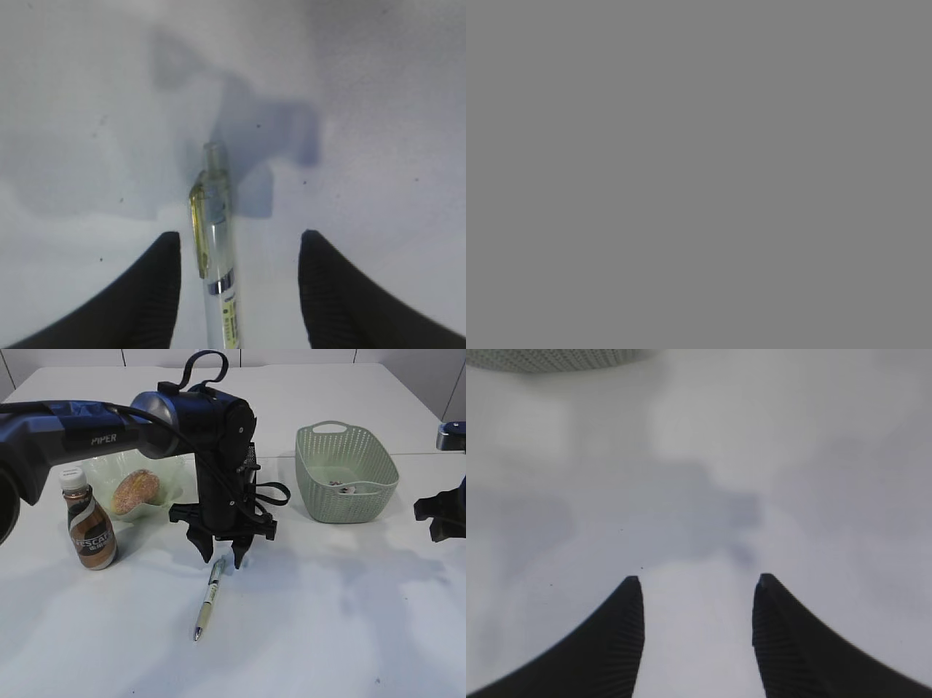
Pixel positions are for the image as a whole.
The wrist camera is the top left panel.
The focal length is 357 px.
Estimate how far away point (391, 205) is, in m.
0.14
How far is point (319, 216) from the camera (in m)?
0.14
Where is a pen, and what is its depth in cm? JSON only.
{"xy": [216, 248], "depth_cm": 13.9}
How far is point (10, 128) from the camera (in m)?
0.13
